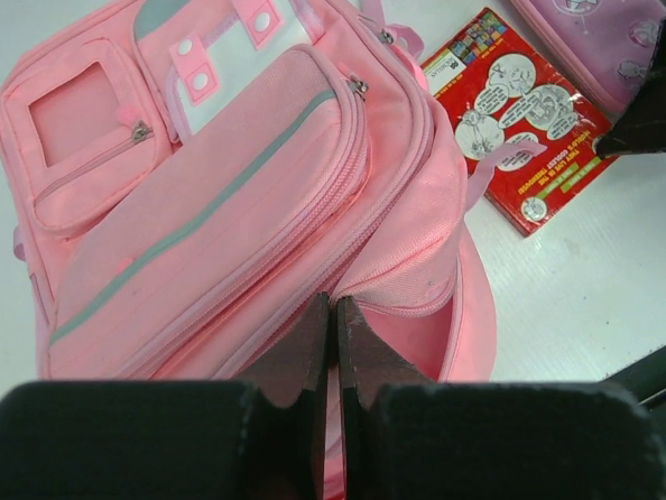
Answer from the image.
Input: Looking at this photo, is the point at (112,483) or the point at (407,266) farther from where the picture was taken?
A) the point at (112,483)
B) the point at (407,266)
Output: B
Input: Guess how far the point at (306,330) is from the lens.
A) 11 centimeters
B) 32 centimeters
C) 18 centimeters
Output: A
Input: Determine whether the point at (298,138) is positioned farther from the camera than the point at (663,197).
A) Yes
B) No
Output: B
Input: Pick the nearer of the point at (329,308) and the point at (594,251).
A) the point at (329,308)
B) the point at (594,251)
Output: A
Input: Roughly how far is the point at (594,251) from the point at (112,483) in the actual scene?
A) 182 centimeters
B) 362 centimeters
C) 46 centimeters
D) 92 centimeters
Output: C
